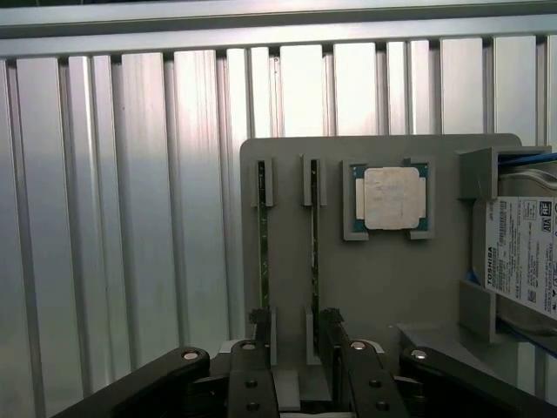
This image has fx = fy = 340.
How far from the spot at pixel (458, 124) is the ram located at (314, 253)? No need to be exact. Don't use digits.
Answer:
One hundred forty-five millimetres
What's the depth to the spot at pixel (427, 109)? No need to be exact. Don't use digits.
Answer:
Two hundred fifty-six millimetres
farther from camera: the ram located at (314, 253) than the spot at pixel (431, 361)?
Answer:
Yes
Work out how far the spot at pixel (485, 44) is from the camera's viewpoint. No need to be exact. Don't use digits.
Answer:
Two hundred fifty-five millimetres
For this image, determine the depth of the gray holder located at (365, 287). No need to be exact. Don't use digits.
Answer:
Two hundred fifty-four millimetres
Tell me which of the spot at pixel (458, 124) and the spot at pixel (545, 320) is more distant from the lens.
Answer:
The spot at pixel (458, 124)
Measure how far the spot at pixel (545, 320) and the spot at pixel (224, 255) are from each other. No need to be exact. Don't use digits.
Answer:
Two hundred one millimetres
